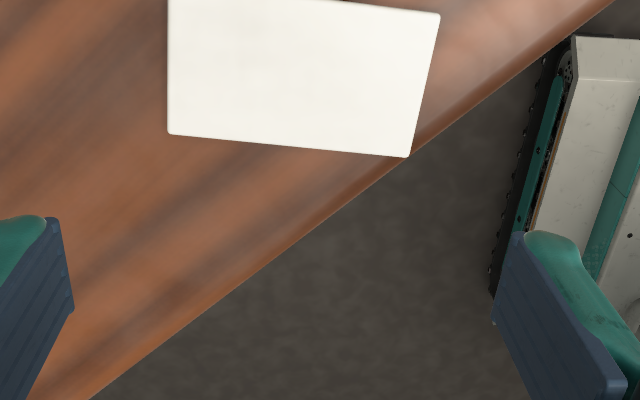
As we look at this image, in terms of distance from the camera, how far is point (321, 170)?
25.7 centimetres

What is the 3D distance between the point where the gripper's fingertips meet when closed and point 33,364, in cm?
5.5

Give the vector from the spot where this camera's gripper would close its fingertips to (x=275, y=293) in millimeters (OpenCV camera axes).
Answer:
(-84, 176, 1097)

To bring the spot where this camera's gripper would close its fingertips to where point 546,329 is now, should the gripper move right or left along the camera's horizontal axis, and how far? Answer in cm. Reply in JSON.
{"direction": "right", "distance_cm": 5.0}

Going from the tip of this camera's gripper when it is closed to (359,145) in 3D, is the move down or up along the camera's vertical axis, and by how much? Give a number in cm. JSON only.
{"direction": "up", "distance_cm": 3.7}

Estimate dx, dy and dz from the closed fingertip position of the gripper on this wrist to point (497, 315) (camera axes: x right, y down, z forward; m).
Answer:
(0.048, 0.011, 0.003)

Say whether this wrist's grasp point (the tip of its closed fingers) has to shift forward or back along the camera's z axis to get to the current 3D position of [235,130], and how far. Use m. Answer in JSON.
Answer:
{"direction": "forward", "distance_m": 0.106}

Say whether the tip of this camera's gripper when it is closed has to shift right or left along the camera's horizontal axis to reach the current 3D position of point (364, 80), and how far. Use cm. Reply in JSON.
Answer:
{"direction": "right", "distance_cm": 2.4}

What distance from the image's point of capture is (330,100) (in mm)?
237

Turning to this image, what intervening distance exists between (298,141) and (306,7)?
2.10 inches

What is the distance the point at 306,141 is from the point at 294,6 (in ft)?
0.177

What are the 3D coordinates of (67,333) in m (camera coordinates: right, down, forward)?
(-0.124, 0.066, 0.296)

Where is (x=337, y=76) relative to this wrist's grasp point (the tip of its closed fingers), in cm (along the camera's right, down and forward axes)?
(1.4, -6.3, 9.6)

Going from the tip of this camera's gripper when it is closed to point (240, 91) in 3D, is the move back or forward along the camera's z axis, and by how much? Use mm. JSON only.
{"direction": "forward", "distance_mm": 98}

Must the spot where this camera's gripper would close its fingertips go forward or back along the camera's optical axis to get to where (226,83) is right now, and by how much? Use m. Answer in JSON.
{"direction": "forward", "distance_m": 0.096}

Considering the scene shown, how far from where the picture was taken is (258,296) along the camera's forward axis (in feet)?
4.050

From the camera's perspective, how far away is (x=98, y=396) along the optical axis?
1360mm

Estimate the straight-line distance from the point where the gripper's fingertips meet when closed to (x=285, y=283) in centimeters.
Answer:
109.8

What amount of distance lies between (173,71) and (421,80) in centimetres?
9.5

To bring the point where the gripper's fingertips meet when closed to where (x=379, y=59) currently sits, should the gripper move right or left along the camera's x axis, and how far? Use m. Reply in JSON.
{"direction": "right", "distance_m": 0.030}
